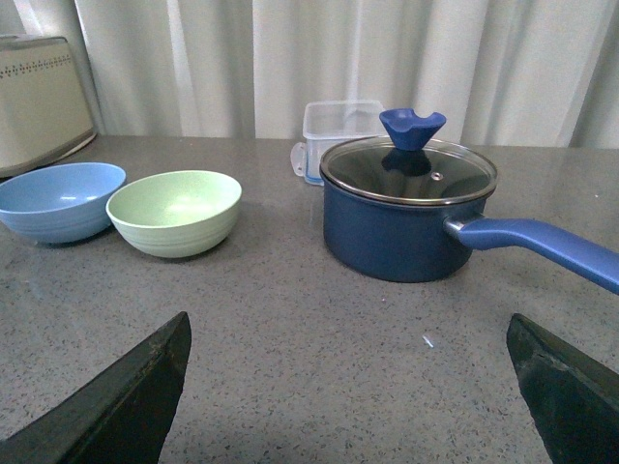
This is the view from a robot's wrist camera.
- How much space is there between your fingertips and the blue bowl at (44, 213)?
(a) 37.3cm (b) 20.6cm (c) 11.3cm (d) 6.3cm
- (a) 37.3cm
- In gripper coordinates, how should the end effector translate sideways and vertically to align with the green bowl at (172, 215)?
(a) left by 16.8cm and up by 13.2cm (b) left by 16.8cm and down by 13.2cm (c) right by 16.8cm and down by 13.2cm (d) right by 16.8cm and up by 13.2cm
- (b) left by 16.8cm and down by 13.2cm
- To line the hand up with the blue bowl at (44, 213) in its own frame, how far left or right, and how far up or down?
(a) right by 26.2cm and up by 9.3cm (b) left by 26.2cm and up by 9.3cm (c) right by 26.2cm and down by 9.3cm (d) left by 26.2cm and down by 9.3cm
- (d) left by 26.2cm and down by 9.3cm
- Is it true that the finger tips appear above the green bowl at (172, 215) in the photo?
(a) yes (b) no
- (b) no
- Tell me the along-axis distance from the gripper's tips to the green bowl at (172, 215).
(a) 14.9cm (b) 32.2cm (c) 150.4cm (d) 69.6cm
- (b) 32.2cm
